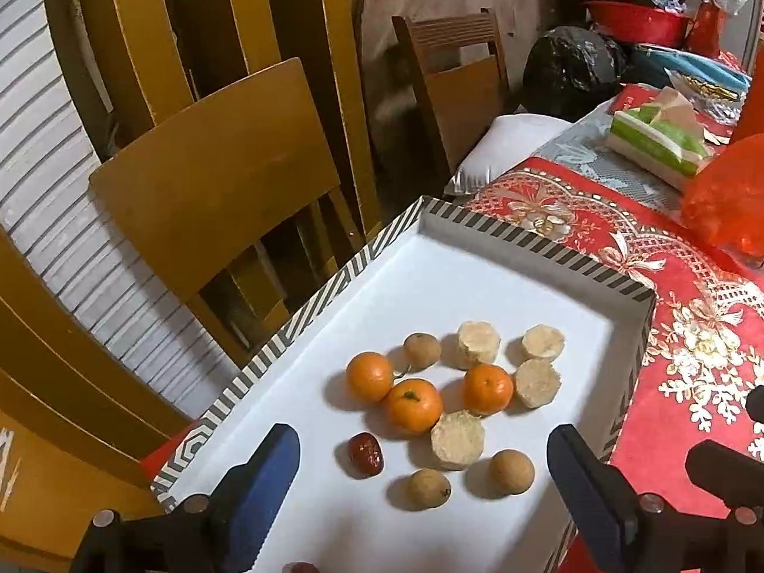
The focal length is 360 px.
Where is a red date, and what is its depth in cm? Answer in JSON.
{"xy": [366, 455], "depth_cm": 20.7}
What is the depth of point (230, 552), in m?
0.06
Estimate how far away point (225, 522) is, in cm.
6.6
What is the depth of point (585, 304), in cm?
28.3
